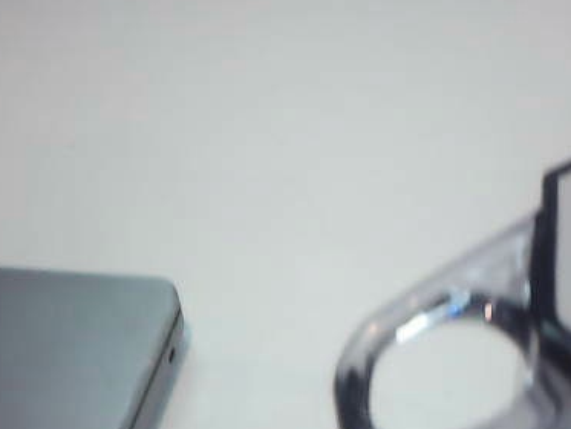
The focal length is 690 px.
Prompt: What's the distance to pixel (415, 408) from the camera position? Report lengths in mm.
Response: about 197 millimeters

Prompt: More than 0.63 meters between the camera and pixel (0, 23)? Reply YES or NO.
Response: NO

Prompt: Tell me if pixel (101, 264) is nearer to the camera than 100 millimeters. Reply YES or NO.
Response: NO

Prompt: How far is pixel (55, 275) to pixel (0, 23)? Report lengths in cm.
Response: about 26.8 centimeters

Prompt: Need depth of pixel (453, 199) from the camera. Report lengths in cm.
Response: about 27.0 centimeters

